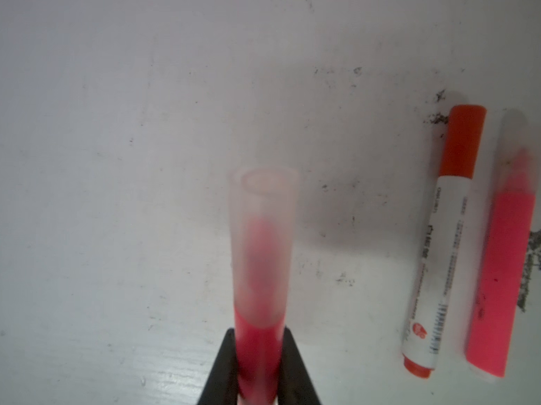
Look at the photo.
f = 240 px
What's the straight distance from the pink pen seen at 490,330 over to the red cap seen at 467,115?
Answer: approximately 108 mm
